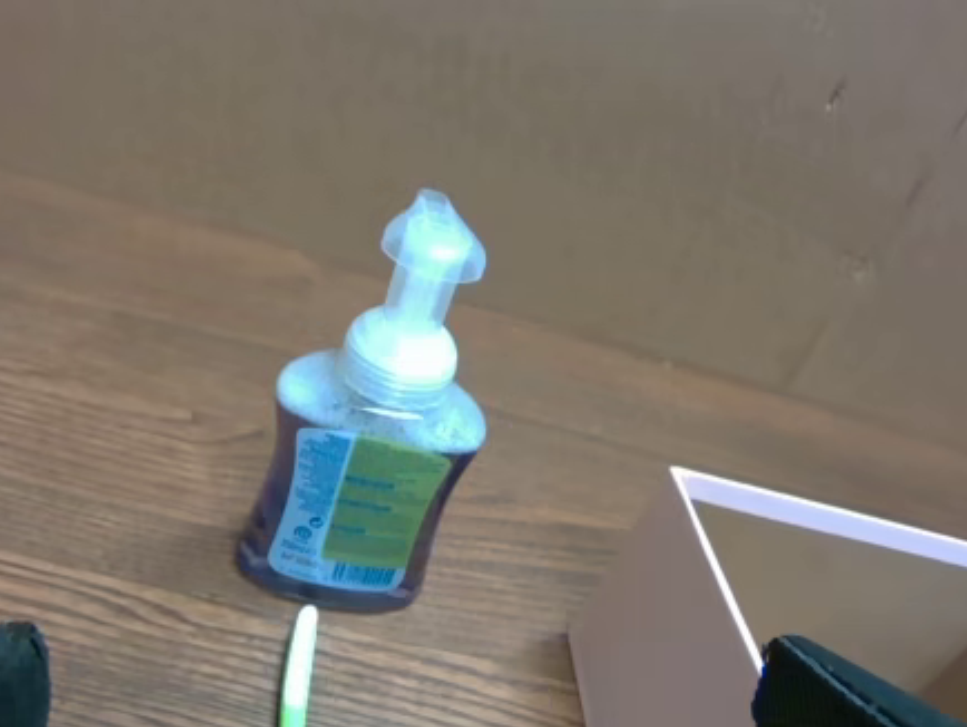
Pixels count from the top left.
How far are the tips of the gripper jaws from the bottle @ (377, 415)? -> about 164 mm
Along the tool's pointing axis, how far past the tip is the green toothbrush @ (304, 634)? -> about 144 mm
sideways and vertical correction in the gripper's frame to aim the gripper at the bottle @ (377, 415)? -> 11 mm to the left / 44 mm down
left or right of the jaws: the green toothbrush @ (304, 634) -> left
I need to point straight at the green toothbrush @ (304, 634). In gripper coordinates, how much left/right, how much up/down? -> 41 mm to the left / 134 mm down
